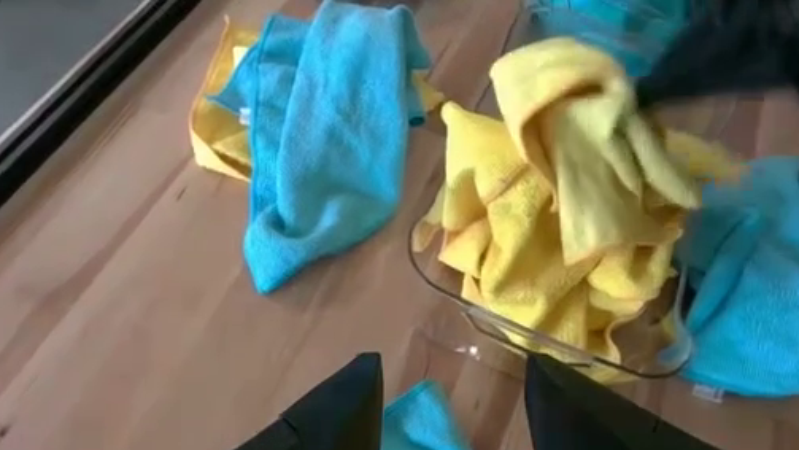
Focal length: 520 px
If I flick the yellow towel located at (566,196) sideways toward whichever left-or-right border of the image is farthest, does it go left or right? left
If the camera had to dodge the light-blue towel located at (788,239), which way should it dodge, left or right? left
